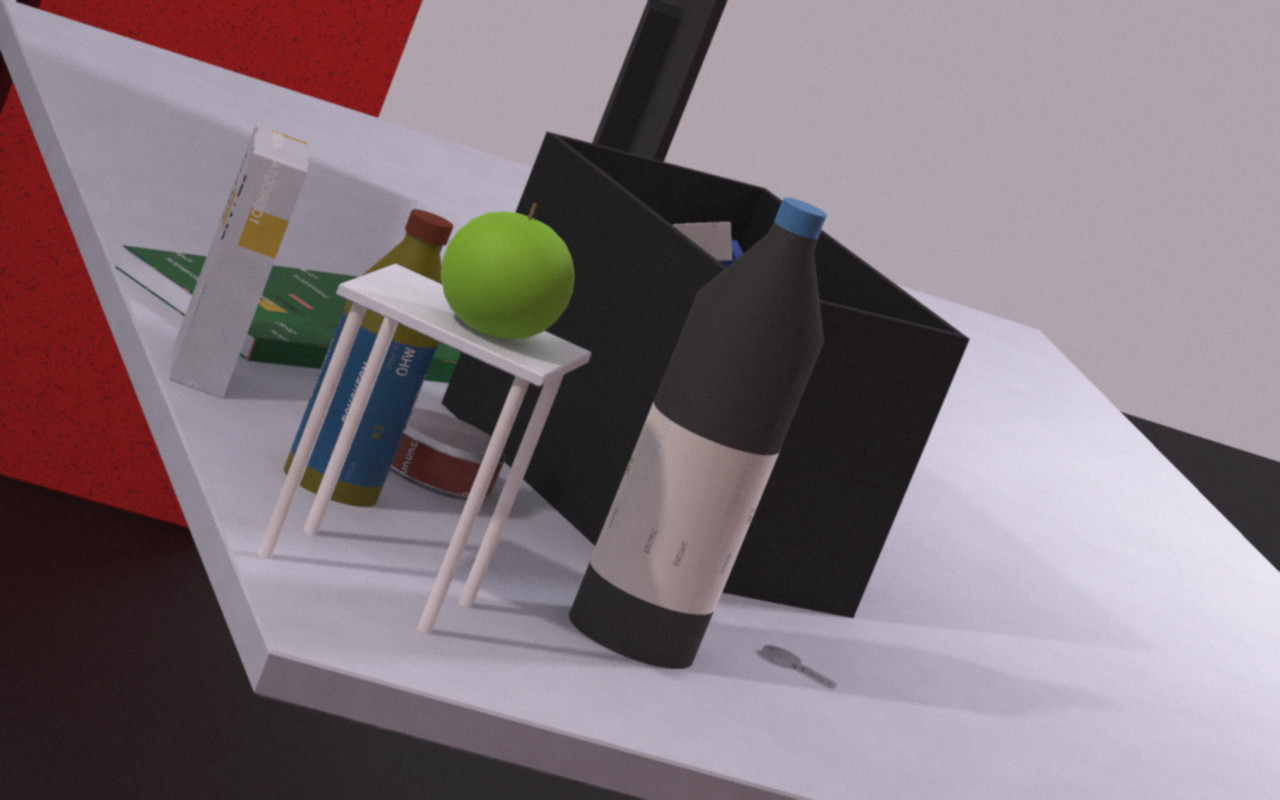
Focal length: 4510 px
How far away does the point at <811, 542> sit from the point where this was shot? In m, please. 3.17
I need the actual distance from the bottle at pixel <707, 449> to the key at pixel <792, 662>, not the on-screen one. In m, please. 0.22
Is the gap between the camera and the can at pixel <442, 454> smaller than 6 metres? Answer yes or no. Yes
Distance of the point at <355, 416> from the lens? In m, please. 2.90
Camera-to-box at pixel <239, 261> range? In m, please. 3.11
Need depth of the point at <735, 569> from the camera. In m, please. 3.15
Could you estimate how far the bottle at pixel <707, 449> is from the camera? In m, please. 2.89
